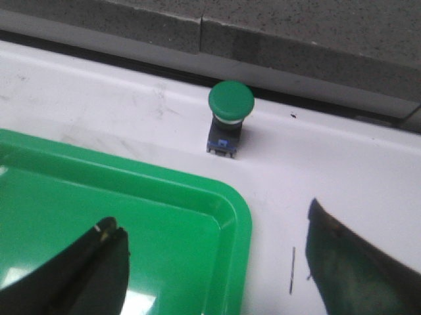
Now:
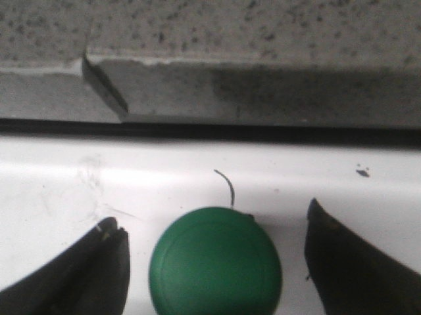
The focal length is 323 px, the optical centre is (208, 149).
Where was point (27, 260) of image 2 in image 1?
[122, 122]
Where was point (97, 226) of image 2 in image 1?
on the gripper
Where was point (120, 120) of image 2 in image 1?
[196, 53]
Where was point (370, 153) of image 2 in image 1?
[299, 109]
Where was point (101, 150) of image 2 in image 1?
[166, 83]
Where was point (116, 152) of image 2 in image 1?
[174, 85]
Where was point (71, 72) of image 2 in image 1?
[196, 22]
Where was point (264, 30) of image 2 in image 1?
[263, 23]
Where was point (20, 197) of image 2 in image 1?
[121, 94]
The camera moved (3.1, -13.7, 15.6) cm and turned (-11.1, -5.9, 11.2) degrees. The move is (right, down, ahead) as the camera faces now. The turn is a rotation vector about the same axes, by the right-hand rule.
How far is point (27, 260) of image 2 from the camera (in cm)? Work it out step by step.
Match in image 1: (122, 122)
Lens distortion: small
Without the rotation = (122, 122) rotated by (11.1, 5.9, -11.2) degrees = (145, 73)
Disparity in y = 73 - 260 = -187 px
Pixels from centre = 73 - 149 = -76 px
Depth = (focal length · move down - pixels from centre · move ahead) / disparity = (323 · (-13.7) - (-76) · 15.6) / (-187) = (-4425.1 - (-1185.6)) / (-187) = -3239.5 / (-187) = 17.3 cm
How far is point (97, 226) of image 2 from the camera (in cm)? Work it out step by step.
Match in image 1: it moves with the camera, so can't triangulate
Depth by eye ≈ 10.3 cm
